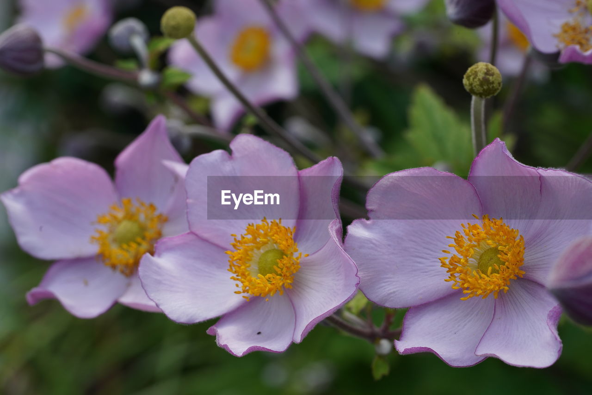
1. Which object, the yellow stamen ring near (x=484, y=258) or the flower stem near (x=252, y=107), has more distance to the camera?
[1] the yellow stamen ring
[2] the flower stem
2
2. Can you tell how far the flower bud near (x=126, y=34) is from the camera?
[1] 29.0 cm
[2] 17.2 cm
1
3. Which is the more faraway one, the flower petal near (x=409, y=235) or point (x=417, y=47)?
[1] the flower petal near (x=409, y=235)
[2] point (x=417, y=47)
2
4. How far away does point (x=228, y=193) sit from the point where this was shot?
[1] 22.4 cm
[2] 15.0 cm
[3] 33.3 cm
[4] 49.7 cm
1
